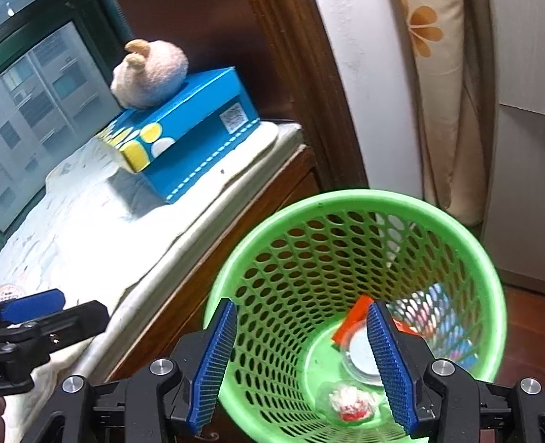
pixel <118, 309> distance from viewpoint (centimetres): 27
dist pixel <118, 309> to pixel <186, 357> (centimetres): 23
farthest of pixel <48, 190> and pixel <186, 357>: pixel <48, 190>
